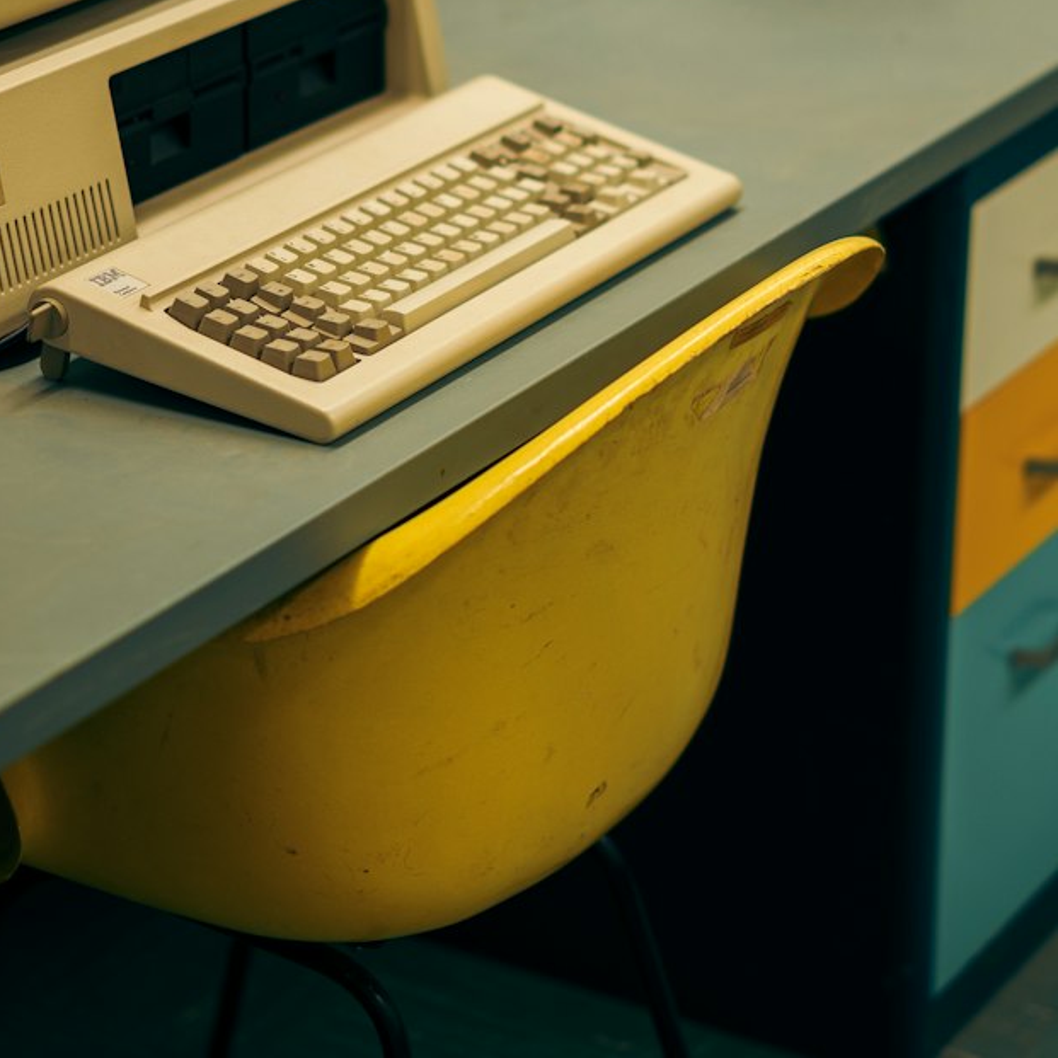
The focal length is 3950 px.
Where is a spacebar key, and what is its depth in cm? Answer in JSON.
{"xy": [479, 275], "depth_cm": 239.8}
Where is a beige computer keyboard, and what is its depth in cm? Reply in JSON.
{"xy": [379, 261], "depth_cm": 240.8}
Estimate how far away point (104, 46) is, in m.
2.425
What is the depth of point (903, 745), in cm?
286.5
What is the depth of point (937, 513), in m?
2.826
